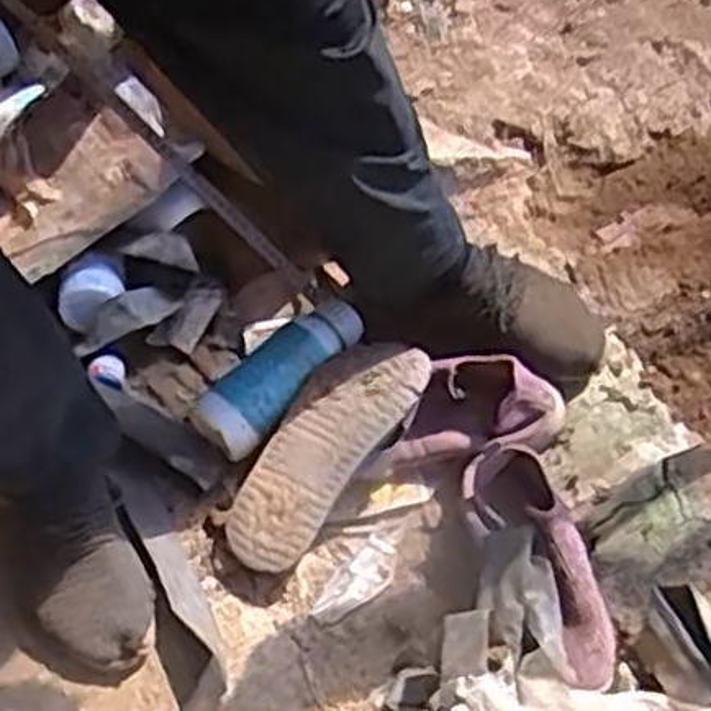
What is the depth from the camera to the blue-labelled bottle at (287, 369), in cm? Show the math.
Edges: (210, 441), (348, 303)
Physical size across the line of sight ≈ 19.5 cm
Apparent size = sqrt((348 - 210)^2 + (441 - 303)^2) = 195 px
Focal length ≈ 1060 px
Distance from the camera = focal length * physical size / apparent size = 1060 * 19.5 / 195 = 106.0 cm
